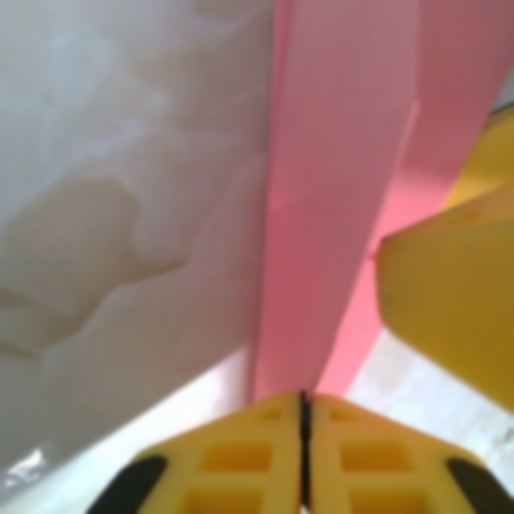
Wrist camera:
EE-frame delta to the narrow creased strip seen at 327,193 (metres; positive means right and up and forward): [0.004, 0.046, 0.016]
